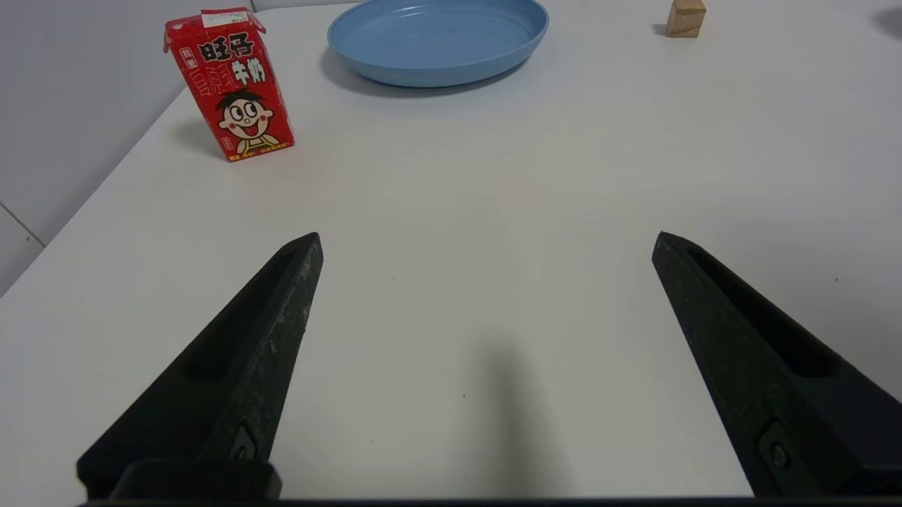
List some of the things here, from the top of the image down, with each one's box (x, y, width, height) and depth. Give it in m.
- blue plate: [328, 0, 221, 87], 0.438 m
- red milk carton: [164, 8, 130, 153], 0.273 m

